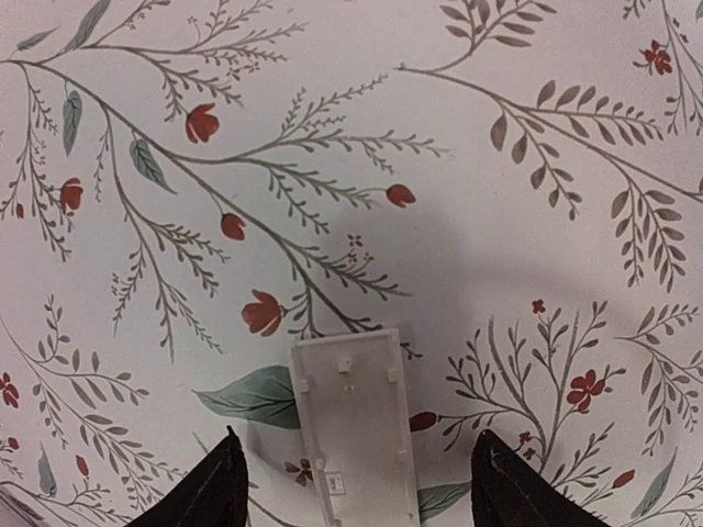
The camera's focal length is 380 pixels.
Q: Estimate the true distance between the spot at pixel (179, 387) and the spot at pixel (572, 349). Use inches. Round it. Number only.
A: 5
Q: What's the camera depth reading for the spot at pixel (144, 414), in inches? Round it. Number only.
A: 4
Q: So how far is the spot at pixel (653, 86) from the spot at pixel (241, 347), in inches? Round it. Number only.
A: 6
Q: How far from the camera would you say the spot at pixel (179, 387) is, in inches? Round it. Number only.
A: 4
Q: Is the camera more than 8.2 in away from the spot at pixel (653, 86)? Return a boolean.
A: false
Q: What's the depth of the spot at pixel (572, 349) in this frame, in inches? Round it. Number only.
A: 4
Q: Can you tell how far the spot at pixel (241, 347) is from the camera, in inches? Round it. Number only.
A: 4
